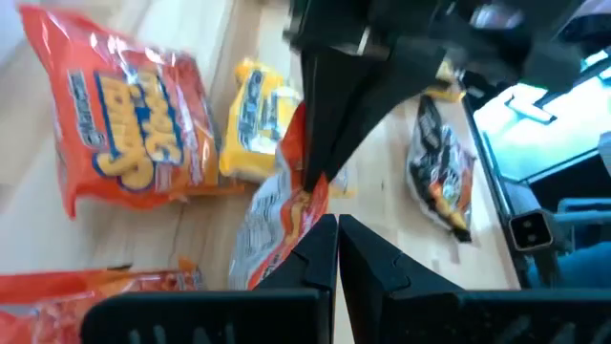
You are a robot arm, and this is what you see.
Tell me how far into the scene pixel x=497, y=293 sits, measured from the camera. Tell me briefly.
Roughly 3.5 cm.
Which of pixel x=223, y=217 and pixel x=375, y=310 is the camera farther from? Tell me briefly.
Pixel x=223, y=217 lies farther out.
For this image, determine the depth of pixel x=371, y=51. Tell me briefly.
Somewhere near 12.5 cm.
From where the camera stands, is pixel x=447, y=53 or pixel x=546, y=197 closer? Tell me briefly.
Should be pixel x=447, y=53.
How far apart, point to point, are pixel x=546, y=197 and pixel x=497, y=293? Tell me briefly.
It's about 231.7 cm.
